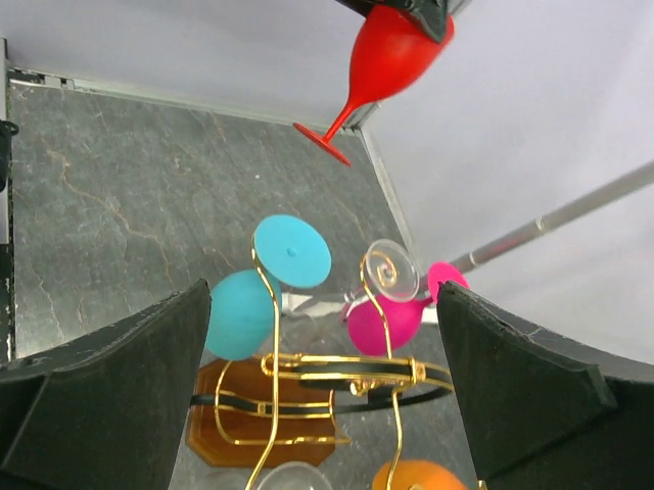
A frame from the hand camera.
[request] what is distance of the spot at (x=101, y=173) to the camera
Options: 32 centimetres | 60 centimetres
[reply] 60 centimetres
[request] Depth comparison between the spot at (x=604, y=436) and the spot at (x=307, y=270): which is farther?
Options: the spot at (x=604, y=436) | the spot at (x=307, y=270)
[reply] the spot at (x=307, y=270)
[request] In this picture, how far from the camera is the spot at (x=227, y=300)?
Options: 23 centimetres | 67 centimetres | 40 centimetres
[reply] 40 centimetres
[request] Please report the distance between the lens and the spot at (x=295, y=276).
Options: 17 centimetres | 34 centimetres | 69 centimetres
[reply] 34 centimetres
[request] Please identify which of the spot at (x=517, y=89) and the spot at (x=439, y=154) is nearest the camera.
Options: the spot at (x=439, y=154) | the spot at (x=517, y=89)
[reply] the spot at (x=517, y=89)
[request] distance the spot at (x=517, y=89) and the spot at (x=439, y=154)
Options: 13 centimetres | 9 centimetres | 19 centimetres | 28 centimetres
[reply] 19 centimetres
